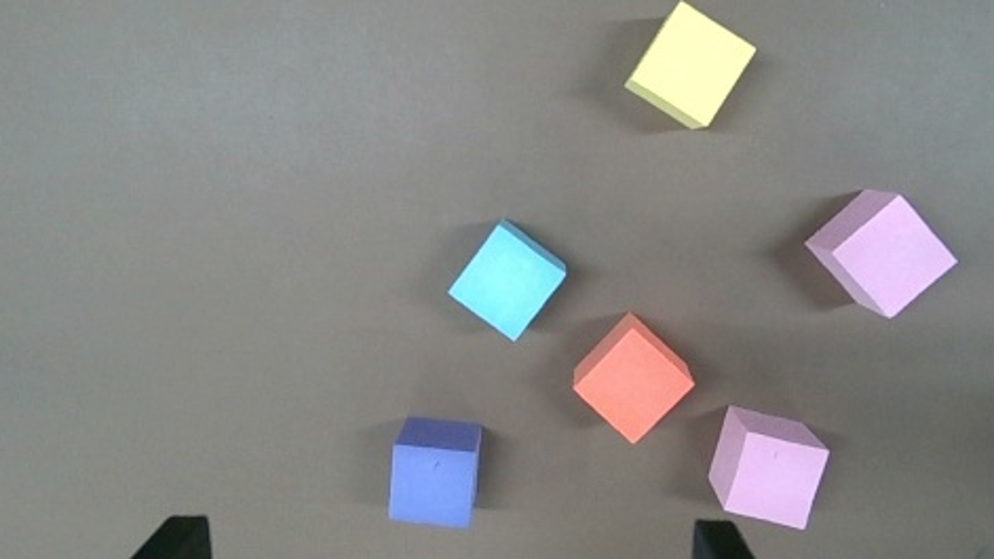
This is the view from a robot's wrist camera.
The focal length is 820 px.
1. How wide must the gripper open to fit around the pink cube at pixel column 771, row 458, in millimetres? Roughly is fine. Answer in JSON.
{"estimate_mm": 75}
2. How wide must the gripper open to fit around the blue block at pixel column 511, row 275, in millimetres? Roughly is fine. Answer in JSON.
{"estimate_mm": 59}
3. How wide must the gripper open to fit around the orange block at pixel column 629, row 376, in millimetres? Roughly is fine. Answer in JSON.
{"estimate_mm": 65}
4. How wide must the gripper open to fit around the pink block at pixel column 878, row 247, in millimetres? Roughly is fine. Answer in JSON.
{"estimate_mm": 66}
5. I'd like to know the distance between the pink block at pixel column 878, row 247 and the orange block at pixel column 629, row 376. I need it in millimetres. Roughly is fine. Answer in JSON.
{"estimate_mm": 191}
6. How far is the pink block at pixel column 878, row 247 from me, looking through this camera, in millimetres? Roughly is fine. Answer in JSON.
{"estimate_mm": 554}
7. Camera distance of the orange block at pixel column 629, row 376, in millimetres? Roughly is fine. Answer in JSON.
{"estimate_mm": 577}
